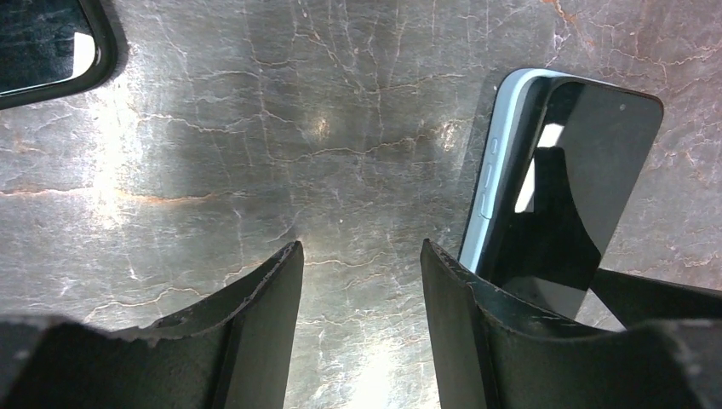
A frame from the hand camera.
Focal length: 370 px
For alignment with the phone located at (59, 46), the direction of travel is left.
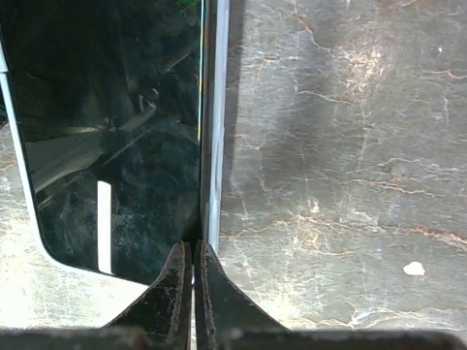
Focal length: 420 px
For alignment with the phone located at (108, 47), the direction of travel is left.
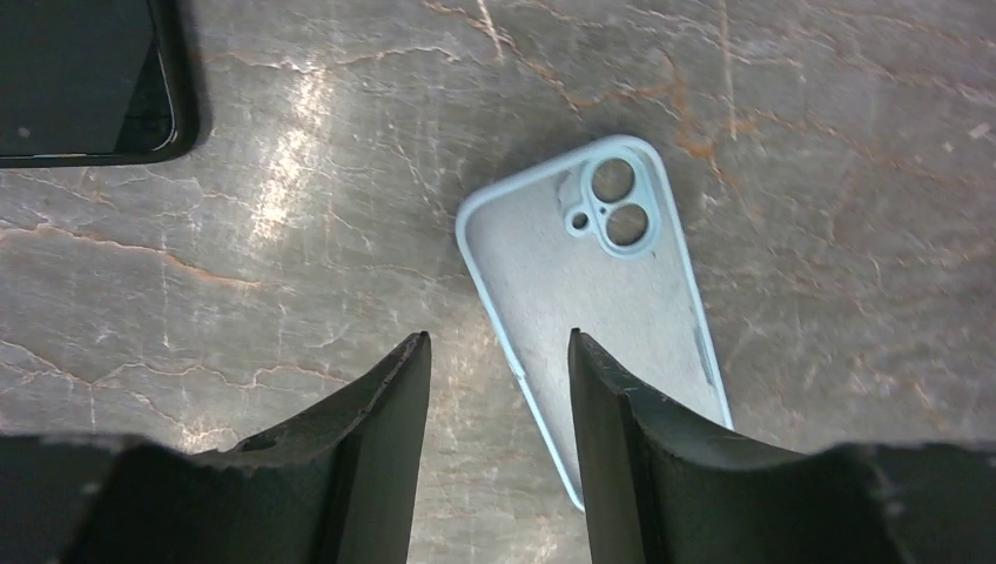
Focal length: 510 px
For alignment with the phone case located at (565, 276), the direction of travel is right.
